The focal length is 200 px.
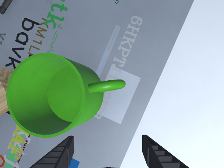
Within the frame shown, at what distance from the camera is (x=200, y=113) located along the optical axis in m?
0.264

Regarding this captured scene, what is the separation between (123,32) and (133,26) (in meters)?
0.015

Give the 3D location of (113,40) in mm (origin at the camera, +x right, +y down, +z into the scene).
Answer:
(3, -61, 285)

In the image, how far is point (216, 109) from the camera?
26.1cm

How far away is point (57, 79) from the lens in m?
0.293

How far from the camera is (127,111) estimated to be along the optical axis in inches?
10.99

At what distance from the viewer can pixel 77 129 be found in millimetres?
290

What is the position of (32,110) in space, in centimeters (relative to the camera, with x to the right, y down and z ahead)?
(-9.8, 3.3, 24.7)

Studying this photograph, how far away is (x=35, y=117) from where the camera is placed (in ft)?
0.797

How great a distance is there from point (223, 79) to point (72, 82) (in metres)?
0.201

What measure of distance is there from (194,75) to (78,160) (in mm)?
199

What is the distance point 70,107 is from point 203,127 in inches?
7.12

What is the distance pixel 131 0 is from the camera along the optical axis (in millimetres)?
283

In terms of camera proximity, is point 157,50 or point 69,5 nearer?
point 157,50

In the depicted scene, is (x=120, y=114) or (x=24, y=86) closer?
(x=24, y=86)

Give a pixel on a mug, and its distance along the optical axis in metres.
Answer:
(55, 94), 0.293 metres

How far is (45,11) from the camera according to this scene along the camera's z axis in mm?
304
